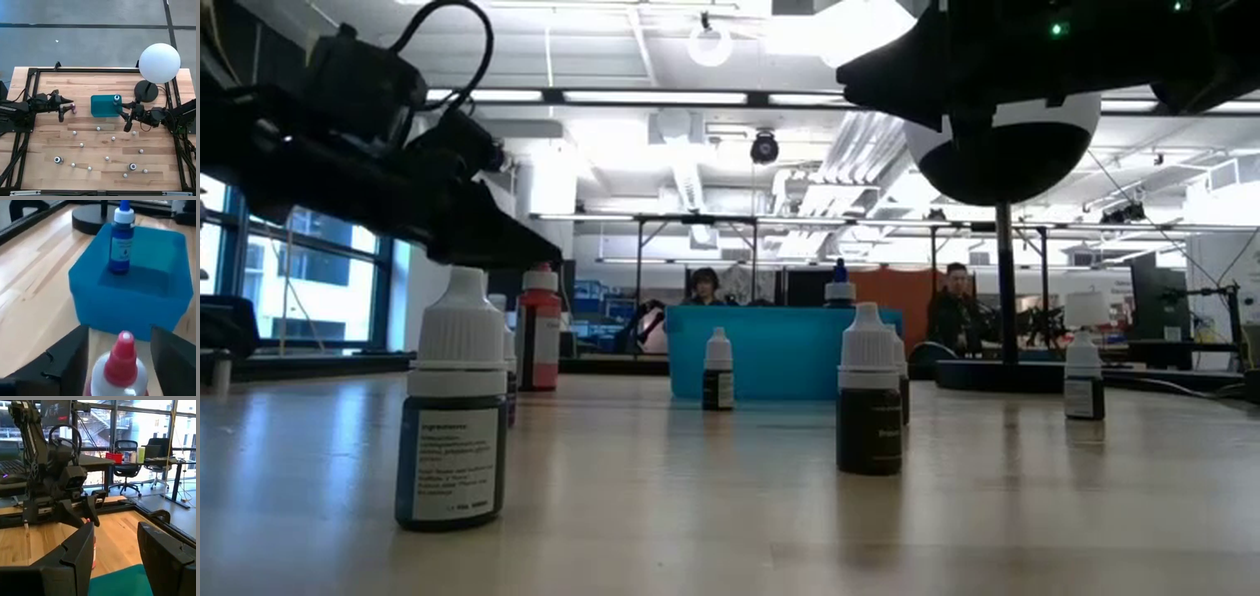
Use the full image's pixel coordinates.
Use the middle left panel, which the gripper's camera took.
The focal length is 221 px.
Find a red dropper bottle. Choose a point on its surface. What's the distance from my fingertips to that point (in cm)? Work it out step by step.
Where the fingertips would meet: at (124, 336), depth ≈ 11.0 cm
Red dropper bottle: at (119, 382), depth ≈ 9.7 cm
Ahead = object depth - fingertip depth = 9.7 - 11.0 = -1.3 cm
Right of the fingertips ≈ -0.3 cm
Down from the fingertips ≈ 1.8 cm
Straight-line distance = sqrt(ahead^2 + right^2 + down^2) = sqrt((-1.3)^2 + (-0.3)^2 + 1.8^2) = 2.2 cm
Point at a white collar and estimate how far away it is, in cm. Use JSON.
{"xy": [114, 394], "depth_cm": 9.8}
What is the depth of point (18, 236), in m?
0.456
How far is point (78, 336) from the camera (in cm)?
9.0
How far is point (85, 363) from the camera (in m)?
0.088
